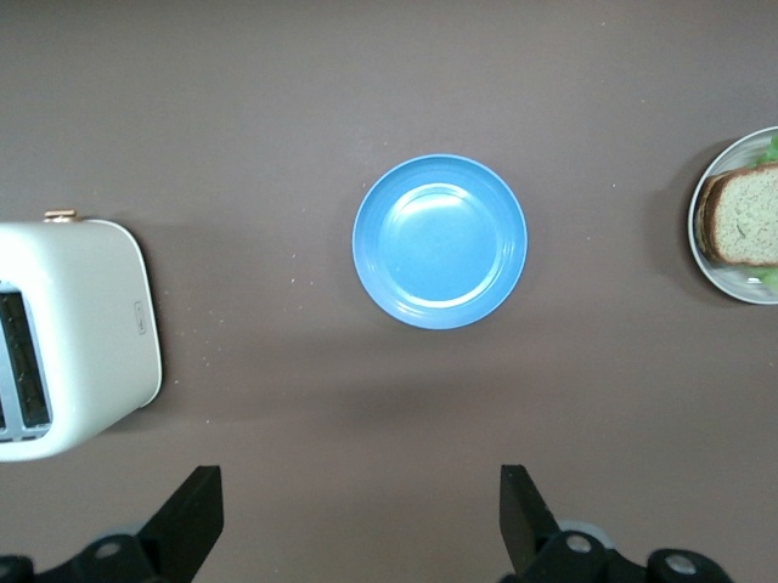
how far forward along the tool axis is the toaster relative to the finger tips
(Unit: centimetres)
27.5 centimeters
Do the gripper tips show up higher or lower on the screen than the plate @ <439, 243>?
Lower
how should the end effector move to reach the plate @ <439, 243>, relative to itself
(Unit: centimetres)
Right by 6.4 centimeters, up by 9.0 centimeters, forward by 40.1 centimeters
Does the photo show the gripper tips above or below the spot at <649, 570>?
Above
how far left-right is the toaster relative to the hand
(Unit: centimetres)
Left by 28.6 centimeters
